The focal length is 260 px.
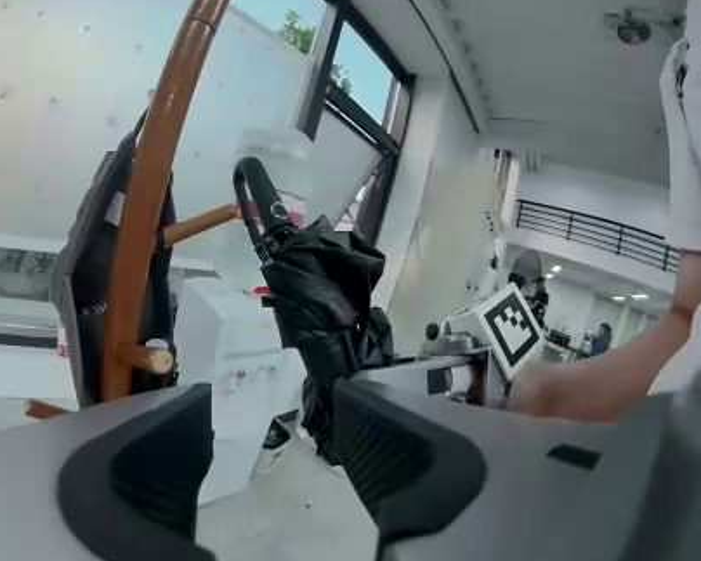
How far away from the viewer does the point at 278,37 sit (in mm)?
953

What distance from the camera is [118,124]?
0.59m

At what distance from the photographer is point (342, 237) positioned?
0.729 ft

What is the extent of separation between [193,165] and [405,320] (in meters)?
1.52

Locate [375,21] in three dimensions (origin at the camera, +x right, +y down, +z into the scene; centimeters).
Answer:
(29.5, -168.9, 132.1)

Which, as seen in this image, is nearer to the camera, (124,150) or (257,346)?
(124,150)

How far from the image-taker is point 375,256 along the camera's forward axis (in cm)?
22.4

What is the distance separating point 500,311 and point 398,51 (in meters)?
2.19

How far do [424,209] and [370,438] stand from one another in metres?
1.83

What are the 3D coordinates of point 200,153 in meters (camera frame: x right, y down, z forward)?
(-0.602, -0.533, 0.886)

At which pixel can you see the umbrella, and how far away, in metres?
[323,290], 0.206 metres

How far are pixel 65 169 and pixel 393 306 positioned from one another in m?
1.89

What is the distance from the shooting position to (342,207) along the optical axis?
75.55 inches

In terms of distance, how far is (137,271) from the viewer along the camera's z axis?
172 millimetres

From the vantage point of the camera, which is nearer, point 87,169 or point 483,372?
point 483,372

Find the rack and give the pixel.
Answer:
(172, 146)

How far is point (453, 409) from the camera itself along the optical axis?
0.269ft

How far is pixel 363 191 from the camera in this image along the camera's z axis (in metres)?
1.96

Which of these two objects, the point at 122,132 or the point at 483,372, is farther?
the point at 122,132
